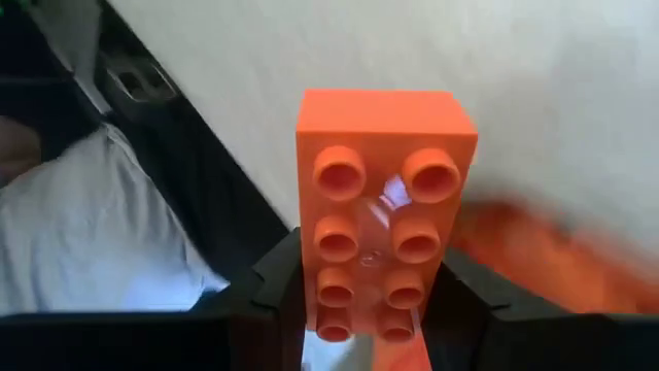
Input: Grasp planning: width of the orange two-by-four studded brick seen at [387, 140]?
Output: ~3.1 cm
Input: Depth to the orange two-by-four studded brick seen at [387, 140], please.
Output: ~5.9 cm
